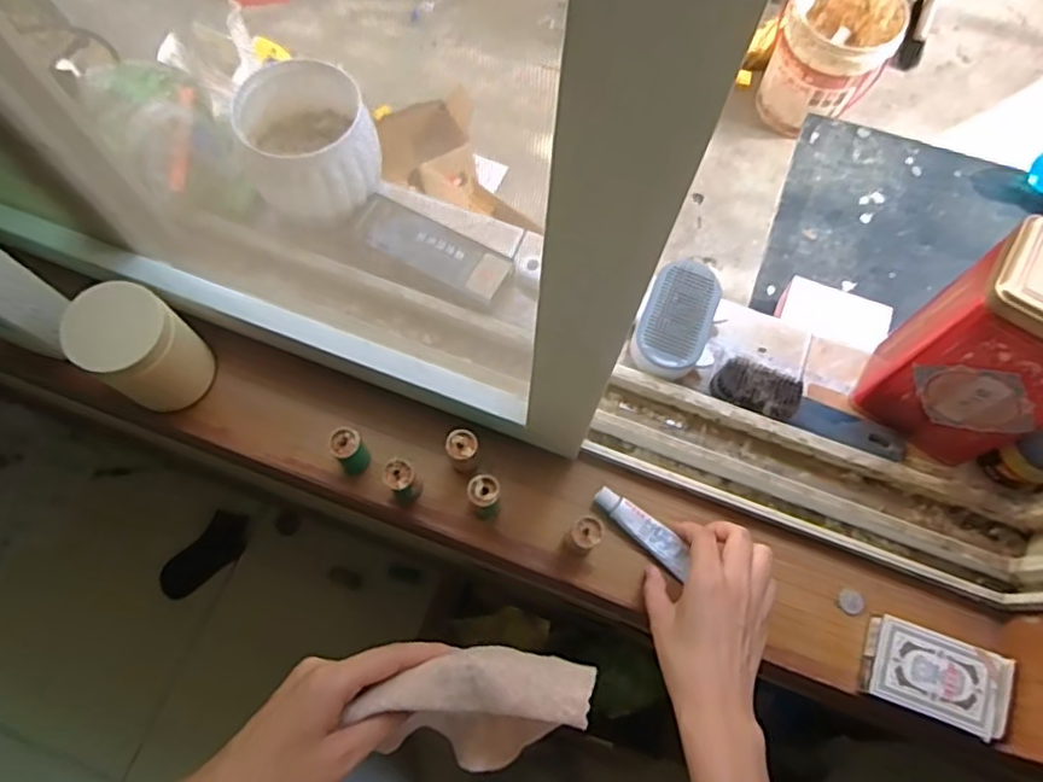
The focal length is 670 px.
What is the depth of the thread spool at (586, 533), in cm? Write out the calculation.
Edge pixels: (599, 519), (569, 551)
Real size parallel to the image plane ~ 3.3 cm
Size in the image = sqrt((599 - 569)**2 + (551 - 519)**2) = 44 px
Distance = focal length * real size / size in the image = 670 * 3.3 / 44 = 50.2 cm
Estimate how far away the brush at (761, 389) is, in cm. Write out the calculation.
Edge pixels: (715, 372), (800, 403)
Real size parallel to the image plane ~ 7.6 cm
Size in the image = sqrt((800 - 715)**2 + (403 - 372)**2) = 90 px
Distance = focal length * real size / size in the image = 670 * 7.6 / 90 = 56.6 cm
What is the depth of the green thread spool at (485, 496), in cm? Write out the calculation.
Edge pixels: (483, 473), (483, 519)
Real size parallel to the image plane ~ 3.4 cm
Size in the image = 519 - 473 = 46 px
Distance = focal length * real size / size in the image = 670 * 3.4 / 46 = 49.5 cm
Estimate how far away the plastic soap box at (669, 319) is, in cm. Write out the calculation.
Edge pixels: (694, 260), (658, 377)
Real size parallel to the image plane ~ 10.4 cm
Size in the image = sqrt((694 - 658)**2 + (377 - 260)**2) = 122 px
Distance = focal length * real size / size in the image = 670 * 10.4 / 122 = 57.1 cm
